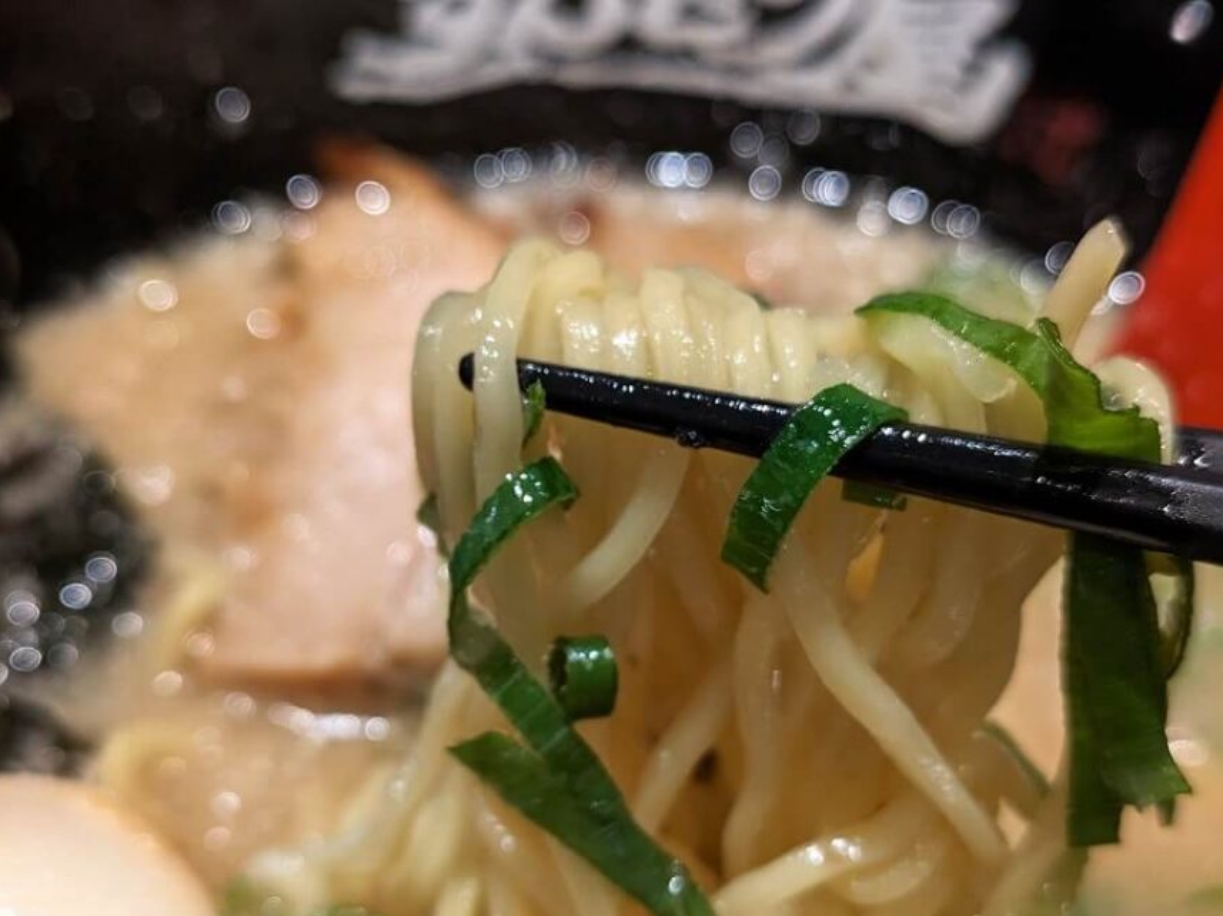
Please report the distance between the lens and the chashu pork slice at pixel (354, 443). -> 9.0 in.
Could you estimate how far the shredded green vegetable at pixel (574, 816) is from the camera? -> 6.5 in.
